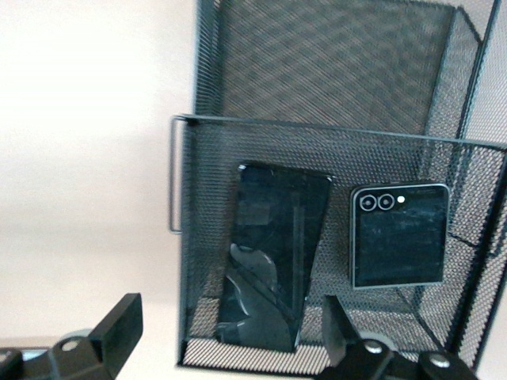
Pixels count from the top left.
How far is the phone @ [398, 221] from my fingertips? 0.139 m
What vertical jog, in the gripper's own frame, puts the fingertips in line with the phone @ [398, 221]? 0.030 m up
